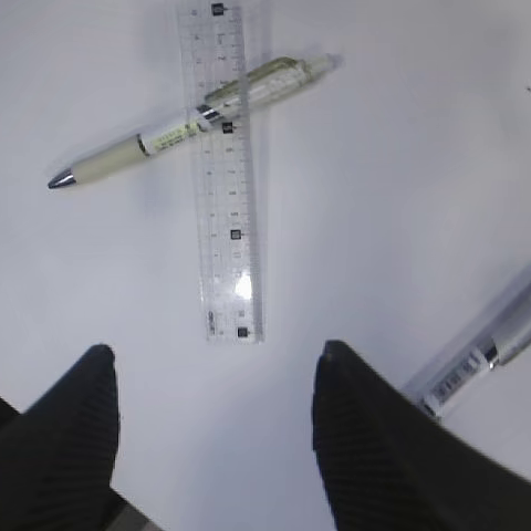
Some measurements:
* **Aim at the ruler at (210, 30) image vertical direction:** up
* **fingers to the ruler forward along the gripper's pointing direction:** 16.6 cm
